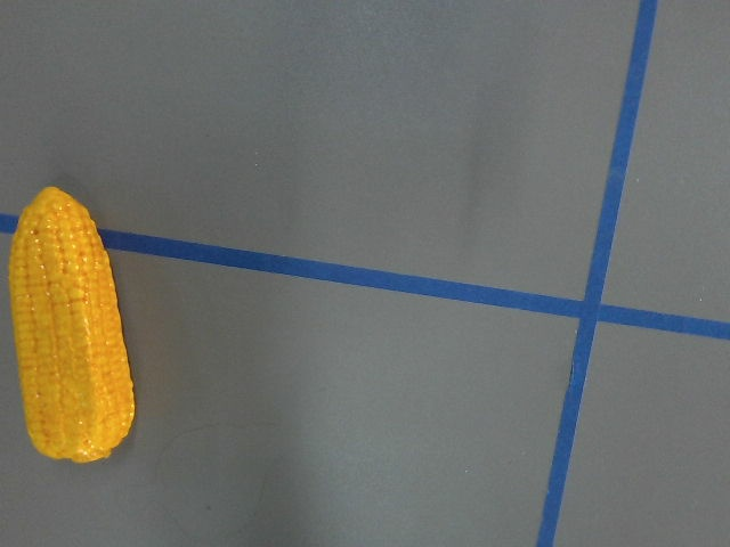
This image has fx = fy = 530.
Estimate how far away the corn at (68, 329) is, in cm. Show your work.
Real size ≈ 13.4 cm
Opposite edges: (48, 187), (87, 460)
Size in pixels = √((87 − 48)² + (460 − 187)²) = 276 px
Depth = focal length × real size / size in pixels = 530 × 13.4 / 276 = 25.7 cm
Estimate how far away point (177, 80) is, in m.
0.28
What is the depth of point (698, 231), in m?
0.30
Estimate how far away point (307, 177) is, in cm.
28.4
